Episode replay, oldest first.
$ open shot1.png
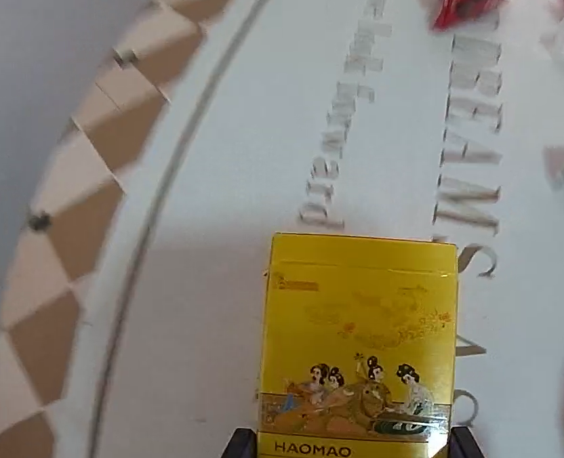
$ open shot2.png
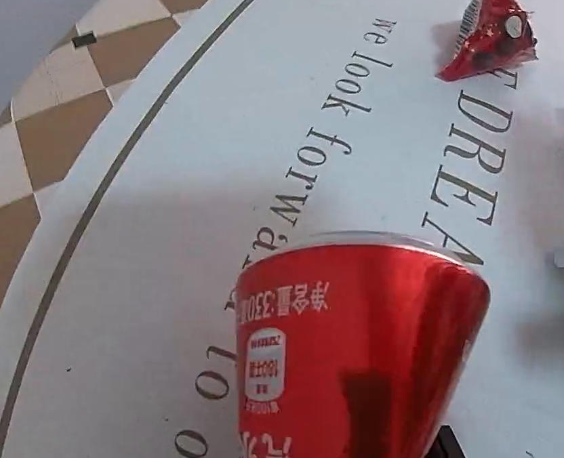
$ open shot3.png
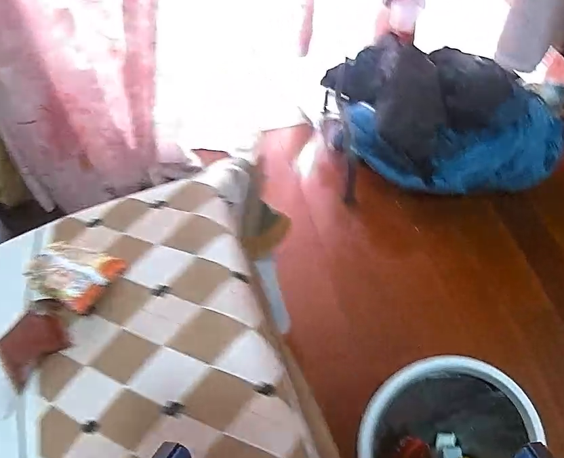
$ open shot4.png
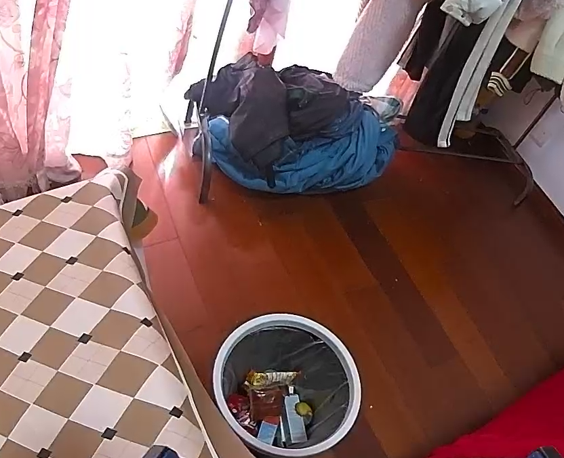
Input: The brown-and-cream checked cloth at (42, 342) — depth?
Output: 42.6 cm.
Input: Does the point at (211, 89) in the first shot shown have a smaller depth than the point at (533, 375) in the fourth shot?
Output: Yes.
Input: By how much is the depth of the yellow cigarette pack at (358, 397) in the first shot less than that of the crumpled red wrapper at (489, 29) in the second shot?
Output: 5.6 cm.
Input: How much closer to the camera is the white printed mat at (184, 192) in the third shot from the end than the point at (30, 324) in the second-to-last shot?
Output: 19.8 cm.
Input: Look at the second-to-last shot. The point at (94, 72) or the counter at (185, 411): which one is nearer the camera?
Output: The counter at (185, 411).
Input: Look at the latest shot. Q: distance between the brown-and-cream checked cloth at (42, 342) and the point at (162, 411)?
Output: 17.5 cm.
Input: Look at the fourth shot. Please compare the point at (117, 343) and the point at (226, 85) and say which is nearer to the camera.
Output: The point at (117, 343).
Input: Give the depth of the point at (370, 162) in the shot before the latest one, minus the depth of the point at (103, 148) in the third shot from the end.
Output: 83.6 cm.
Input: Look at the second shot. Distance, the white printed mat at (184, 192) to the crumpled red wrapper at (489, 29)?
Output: 14.9 cm.
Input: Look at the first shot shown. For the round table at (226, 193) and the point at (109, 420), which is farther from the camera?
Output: The round table at (226, 193).
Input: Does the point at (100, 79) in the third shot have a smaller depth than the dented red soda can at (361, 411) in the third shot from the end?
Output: No.
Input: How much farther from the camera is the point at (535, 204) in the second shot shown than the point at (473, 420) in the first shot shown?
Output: 2.9 cm.
